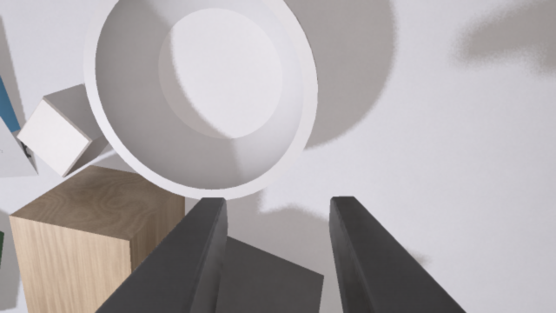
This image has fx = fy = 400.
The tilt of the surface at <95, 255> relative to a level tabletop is 0 degrees.
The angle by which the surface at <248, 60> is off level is 0 degrees.
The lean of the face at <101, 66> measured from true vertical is 6 degrees.
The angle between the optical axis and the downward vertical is 25 degrees.
